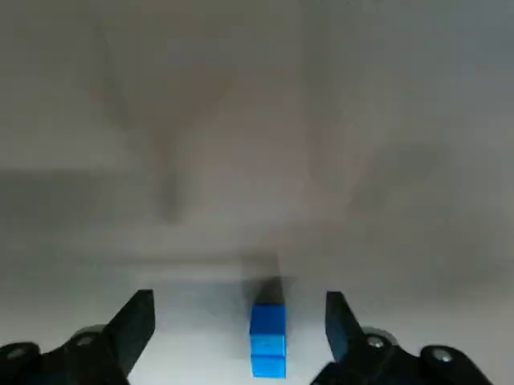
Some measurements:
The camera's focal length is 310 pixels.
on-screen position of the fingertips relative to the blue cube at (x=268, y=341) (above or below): Above.
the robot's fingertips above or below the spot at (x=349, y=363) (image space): Above.
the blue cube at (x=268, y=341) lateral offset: 1.4 cm right.
